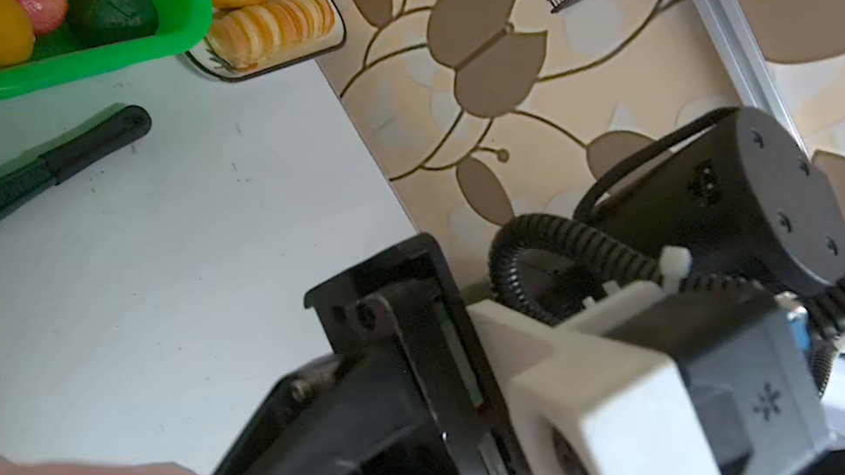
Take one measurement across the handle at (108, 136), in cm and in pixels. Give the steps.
Physical span: about 9.9 cm
Endpoints: (49, 170), (148, 114)
Span in the image = sqrt((148 - 49)^2 + (170 - 114)^2) = 114 px
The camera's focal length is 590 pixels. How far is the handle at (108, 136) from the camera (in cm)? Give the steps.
Distance = focal length * physical span / span in the image = 590 * 9.9 / 114 = 51.2 cm
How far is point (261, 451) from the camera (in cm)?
15.2
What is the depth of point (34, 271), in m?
0.430
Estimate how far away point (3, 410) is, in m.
0.390
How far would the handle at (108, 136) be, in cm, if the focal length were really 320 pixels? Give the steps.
Distance = focal length * physical span / span in the image = 320 * 9.9 / 114 = 27.8 cm
